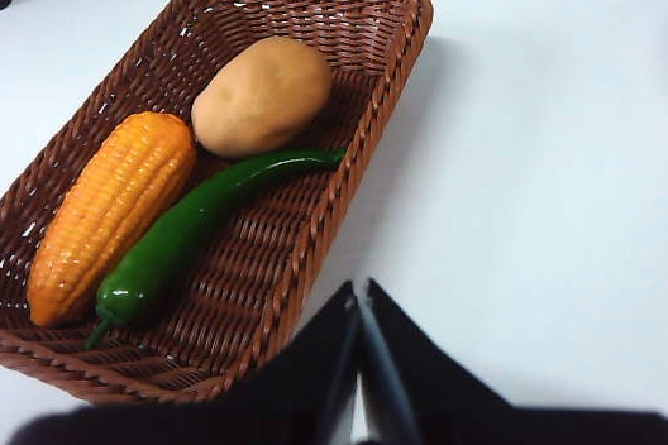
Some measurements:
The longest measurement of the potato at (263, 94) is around 3.5 inches.
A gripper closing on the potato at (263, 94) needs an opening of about 2.3 inches.
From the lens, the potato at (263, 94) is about 12.8 inches away.
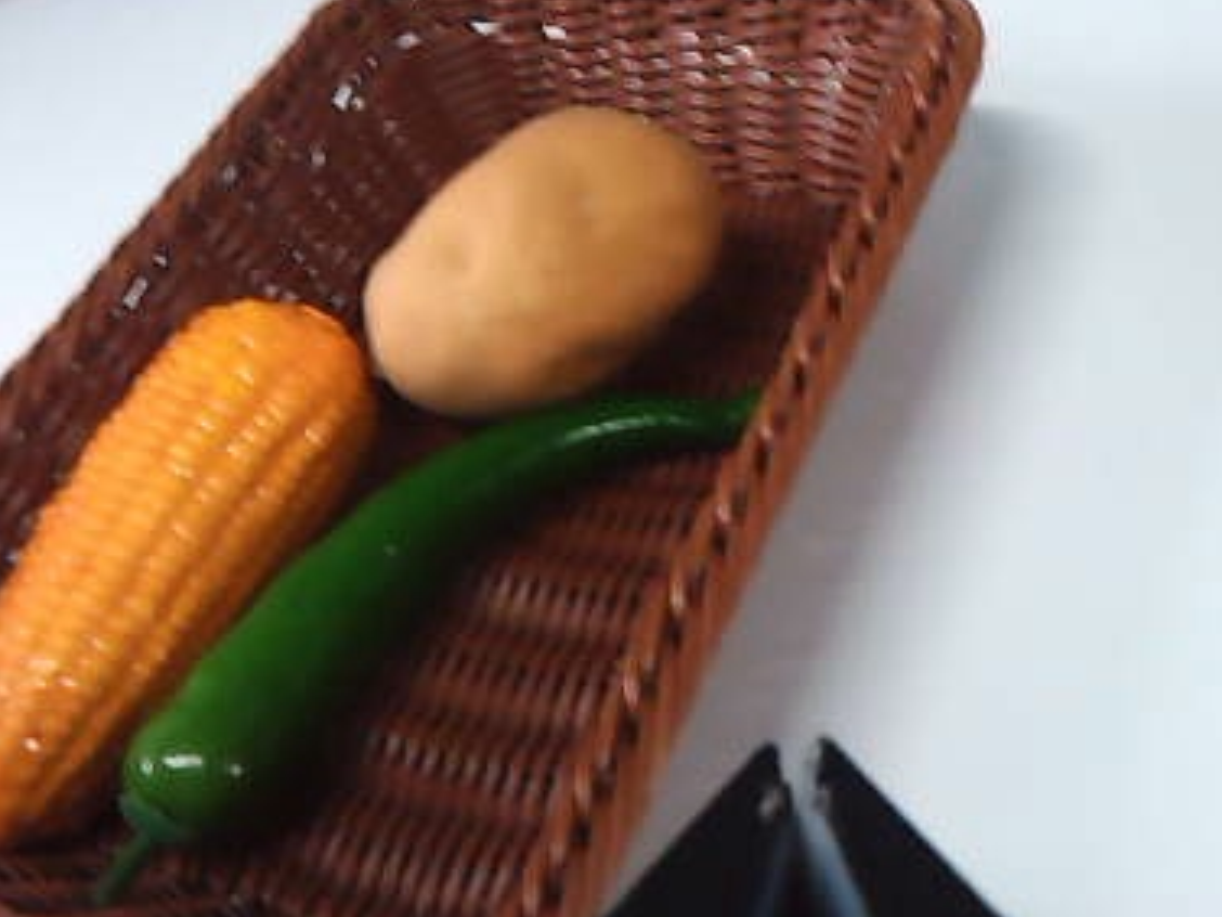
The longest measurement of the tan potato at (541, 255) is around 3.5 inches.
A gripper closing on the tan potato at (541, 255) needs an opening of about 2.3 inches.
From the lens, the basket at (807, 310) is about 12.2 inches away.
